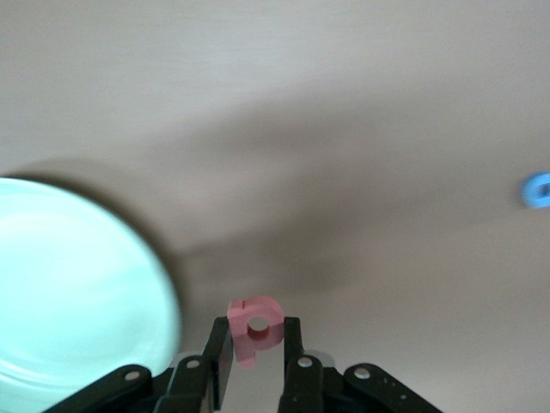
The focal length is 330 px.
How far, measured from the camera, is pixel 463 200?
0.237 m

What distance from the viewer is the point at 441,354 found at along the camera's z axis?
281mm

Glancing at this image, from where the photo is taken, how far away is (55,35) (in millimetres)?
196

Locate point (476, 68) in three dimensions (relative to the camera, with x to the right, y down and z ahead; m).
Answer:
(0.126, -0.090, 0.209)

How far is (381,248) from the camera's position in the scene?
0.247 metres

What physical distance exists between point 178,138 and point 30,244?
13.0 cm

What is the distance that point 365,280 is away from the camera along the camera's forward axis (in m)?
0.255

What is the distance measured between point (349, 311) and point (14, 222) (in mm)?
250

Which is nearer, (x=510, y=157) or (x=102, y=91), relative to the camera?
(x=102, y=91)

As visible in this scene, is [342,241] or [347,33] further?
[342,241]

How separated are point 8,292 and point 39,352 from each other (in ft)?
0.180

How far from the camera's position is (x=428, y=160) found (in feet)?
0.744

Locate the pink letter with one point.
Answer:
(255, 325)

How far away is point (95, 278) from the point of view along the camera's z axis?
24.1 cm

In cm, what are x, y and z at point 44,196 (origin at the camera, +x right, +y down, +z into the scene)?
(-14.9, -0.9, 21.1)

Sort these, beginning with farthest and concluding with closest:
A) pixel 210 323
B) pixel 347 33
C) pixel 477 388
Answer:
pixel 477 388 → pixel 210 323 → pixel 347 33

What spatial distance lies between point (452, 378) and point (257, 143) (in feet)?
0.863

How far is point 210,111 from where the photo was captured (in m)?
0.212
